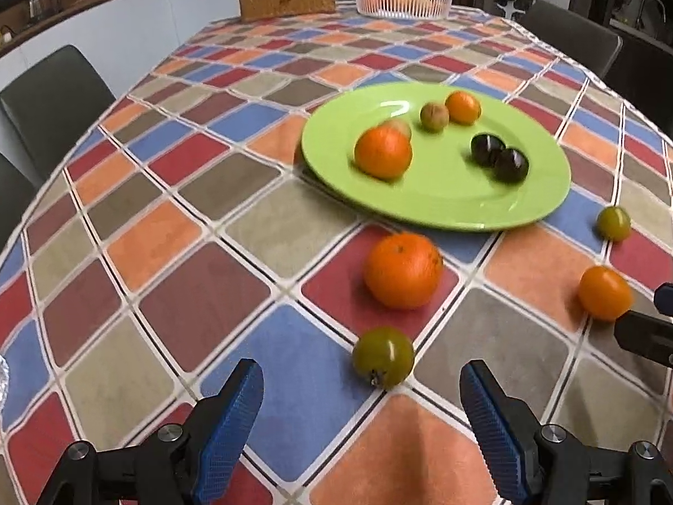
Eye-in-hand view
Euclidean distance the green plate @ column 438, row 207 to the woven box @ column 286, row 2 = 834 mm
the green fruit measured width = 28 mm
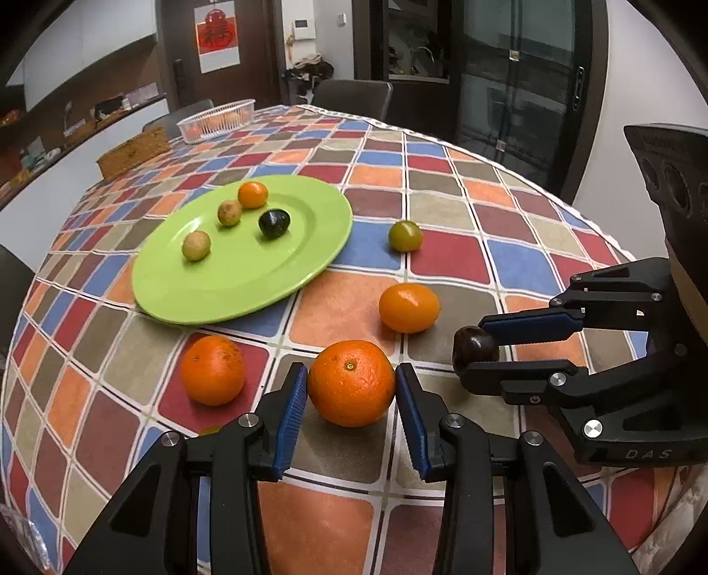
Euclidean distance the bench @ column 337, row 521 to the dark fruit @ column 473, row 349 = 109 mm
